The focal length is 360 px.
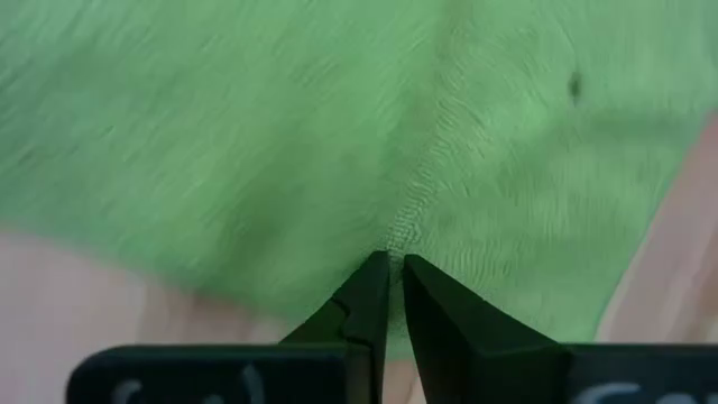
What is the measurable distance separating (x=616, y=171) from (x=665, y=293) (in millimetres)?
52

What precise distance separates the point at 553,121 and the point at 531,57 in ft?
0.06

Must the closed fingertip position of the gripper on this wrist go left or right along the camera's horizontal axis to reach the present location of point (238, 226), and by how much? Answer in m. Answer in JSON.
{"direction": "left", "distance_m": 0.039}

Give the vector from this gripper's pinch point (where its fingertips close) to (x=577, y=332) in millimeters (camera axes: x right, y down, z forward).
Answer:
(61, 23, 10)

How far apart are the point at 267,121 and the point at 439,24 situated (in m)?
0.05

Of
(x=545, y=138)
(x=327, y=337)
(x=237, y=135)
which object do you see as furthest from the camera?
(x=545, y=138)

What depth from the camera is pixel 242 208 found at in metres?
0.08

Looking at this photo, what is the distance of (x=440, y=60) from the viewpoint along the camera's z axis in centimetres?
9.0

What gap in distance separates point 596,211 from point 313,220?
87 millimetres

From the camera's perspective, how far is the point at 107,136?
0.07 meters

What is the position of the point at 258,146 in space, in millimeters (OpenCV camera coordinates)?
(-23, -13, 82)

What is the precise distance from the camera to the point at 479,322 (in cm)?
6.4

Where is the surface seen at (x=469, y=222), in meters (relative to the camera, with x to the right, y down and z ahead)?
(0.029, 0.005, 0.100)

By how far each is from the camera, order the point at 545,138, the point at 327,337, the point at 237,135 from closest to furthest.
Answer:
the point at 327,337 < the point at 237,135 < the point at 545,138

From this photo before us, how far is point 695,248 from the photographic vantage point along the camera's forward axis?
0.13 metres

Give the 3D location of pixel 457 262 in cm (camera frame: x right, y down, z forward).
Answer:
(2.7, 1.6, 10.2)

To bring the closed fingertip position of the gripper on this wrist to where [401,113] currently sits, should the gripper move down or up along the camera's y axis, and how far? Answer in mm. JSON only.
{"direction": "up", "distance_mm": 42}

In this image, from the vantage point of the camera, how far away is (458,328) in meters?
0.06

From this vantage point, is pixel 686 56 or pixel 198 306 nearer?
pixel 198 306

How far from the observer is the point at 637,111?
0.354 feet

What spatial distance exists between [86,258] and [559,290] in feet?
0.42

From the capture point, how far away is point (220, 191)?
0.266 ft

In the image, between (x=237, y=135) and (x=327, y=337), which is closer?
(x=327, y=337)

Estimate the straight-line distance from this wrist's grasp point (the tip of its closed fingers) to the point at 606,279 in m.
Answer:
0.07

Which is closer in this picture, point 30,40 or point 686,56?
point 30,40

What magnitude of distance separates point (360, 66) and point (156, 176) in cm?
5.2

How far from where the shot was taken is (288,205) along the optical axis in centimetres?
8.7
